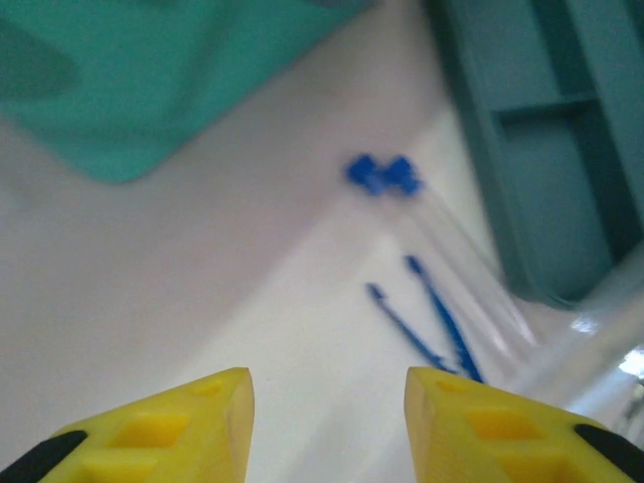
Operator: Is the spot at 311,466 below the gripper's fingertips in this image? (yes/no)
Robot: Yes.
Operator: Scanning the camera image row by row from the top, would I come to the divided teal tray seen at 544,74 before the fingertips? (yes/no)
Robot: Yes.
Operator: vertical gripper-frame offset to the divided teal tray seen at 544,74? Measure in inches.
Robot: Just 2.3 in up.
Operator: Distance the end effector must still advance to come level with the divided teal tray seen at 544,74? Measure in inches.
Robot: About 7.6 in along the axis.
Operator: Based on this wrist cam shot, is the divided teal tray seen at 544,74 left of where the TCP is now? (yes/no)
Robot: no
